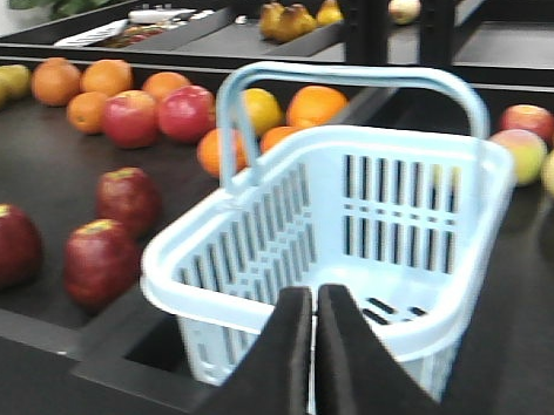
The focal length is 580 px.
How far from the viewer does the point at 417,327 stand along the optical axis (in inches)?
11.34

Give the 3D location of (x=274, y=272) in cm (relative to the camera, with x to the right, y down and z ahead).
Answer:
(-0.3, 5.7, 51.1)

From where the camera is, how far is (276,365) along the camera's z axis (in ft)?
0.28

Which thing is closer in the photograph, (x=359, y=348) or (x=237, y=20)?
(x=359, y=348)

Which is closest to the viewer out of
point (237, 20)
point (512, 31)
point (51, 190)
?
point (51, 190)

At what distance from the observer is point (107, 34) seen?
167.4 centimetres

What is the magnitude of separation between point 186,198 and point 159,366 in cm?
36.4

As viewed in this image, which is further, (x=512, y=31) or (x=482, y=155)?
(x=512, y=31)

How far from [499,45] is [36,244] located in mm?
1159

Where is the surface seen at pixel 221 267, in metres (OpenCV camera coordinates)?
(-0.042, 0.046, 0.441)

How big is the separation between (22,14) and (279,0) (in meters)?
1.86

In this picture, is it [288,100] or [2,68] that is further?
[2,68]

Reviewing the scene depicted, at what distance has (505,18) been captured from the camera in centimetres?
159.2

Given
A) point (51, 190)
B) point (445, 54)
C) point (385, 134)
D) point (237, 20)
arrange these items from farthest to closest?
point (237, 20)
point (445, 54)
point (51, 190)
point (385, 134)

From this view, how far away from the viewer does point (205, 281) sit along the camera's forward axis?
0.43 metres

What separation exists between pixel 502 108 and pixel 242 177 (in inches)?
23.09

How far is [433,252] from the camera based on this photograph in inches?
22.55

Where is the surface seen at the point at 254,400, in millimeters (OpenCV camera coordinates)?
(-3, 25, 77)

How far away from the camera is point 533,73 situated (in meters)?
0.94

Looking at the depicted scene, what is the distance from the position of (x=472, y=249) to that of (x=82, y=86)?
1006 millimetres

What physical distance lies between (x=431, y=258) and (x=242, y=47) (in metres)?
1.18

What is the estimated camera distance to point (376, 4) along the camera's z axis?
0.99 meters

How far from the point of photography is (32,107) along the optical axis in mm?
1252
